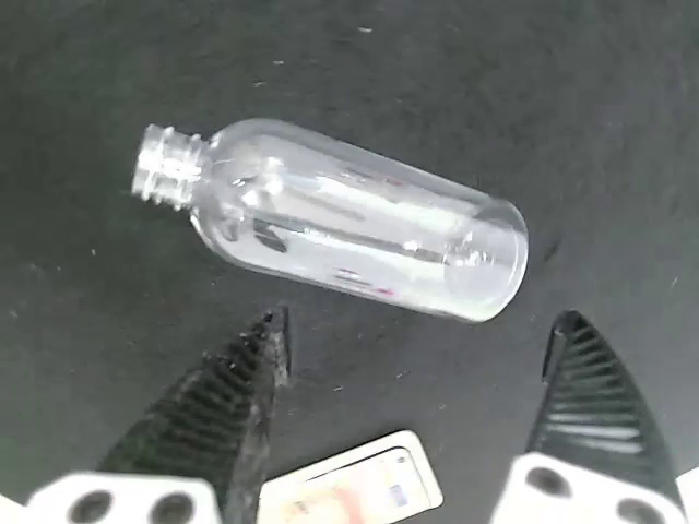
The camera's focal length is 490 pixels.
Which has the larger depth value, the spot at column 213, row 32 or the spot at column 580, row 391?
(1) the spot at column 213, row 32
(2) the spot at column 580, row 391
(1)
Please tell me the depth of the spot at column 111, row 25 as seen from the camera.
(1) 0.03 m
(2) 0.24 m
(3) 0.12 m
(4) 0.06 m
(3)
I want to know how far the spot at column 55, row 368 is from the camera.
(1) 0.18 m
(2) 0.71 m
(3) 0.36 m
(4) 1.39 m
(1)
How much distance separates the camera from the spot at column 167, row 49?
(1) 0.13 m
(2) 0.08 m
(1)
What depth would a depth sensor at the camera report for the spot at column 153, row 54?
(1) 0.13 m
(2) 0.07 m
(1)
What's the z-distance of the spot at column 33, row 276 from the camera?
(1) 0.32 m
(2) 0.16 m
(2)
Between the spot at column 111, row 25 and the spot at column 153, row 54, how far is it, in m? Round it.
0.01 m
